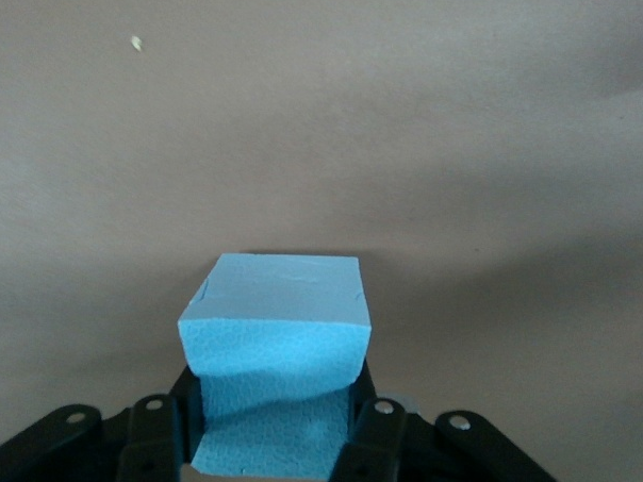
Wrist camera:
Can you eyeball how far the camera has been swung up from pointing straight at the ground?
about 12 deg
